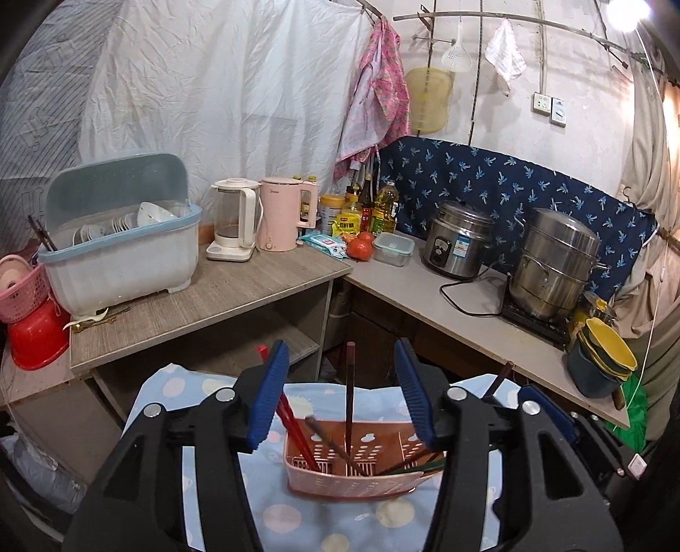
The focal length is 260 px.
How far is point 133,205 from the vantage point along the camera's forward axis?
1.703 feet

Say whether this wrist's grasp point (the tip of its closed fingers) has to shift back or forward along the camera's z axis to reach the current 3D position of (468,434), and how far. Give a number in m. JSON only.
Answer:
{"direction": "back", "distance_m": 0.074}

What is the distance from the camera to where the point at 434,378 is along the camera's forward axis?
8.7 cm

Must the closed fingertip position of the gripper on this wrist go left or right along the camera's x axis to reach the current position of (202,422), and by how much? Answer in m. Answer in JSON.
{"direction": "left", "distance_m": 0.041}

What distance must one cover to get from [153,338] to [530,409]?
546mm

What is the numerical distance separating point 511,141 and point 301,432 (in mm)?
1331

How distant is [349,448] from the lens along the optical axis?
9.72 inches

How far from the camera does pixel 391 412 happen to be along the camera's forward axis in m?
0.404

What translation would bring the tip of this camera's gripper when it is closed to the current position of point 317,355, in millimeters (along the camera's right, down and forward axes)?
(-87, 280, 864)

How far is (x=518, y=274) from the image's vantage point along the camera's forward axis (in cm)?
71.4

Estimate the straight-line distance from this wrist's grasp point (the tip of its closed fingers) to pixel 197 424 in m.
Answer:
0.083

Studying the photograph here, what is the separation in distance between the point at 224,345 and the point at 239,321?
5.90 inches

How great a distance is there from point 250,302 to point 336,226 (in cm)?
55.5

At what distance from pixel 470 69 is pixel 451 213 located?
848mm

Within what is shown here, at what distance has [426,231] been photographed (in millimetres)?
1287

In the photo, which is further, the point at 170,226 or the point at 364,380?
the point at 364,380

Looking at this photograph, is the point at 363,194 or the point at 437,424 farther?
the point at 363,194

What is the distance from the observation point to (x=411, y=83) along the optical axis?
1106 millimetres

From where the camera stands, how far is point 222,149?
0.700 metres

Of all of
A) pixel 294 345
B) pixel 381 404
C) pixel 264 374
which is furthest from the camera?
pixel 294 345

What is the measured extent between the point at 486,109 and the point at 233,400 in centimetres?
141.1

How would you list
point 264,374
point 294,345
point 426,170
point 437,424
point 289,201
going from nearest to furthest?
1. point 437,424
2. point 264,374
3. point 289,201
4. point 294,345
5. point 426,170

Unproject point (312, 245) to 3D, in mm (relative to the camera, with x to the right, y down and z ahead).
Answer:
(-100, -108, 934)

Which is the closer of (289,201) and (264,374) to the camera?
(264,374)

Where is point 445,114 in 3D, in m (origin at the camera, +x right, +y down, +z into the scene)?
(0.537, -0.818, 1.070)

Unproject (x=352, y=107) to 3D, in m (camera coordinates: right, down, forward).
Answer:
(0.058, -0.782, 1.038)

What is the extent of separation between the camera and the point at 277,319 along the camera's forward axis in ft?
3.509
